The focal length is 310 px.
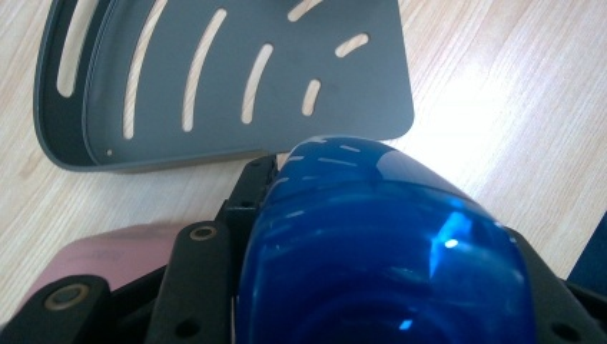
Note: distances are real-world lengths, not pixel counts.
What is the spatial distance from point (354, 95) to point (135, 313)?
7.03 inches

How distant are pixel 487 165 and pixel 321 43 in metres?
0.139

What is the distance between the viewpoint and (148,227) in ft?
0.682

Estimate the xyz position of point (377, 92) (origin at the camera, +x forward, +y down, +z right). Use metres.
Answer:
(0.209, -0.054, 0.049)

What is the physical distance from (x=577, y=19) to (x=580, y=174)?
4.14 inches

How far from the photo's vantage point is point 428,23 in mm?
212

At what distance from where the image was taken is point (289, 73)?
8.27 inches

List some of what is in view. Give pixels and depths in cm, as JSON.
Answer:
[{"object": "tray", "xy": [344, 101], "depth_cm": 20.9}]

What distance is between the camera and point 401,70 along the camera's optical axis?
209mm

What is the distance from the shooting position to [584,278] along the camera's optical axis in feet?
0.712

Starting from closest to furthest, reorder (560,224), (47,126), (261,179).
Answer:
(261,179) → (47,126) → (560,224)

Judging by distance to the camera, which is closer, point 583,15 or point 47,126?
point 47,126

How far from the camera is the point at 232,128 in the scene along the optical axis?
0.687 ft

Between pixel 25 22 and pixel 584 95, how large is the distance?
1.268ft

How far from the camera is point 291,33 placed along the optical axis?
0.211 m

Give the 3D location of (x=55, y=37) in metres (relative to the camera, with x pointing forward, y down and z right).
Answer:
(0.176, -0.077, -0.142)

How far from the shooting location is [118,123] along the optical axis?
209mm

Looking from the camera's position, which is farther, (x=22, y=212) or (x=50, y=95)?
(x=22, y=212)
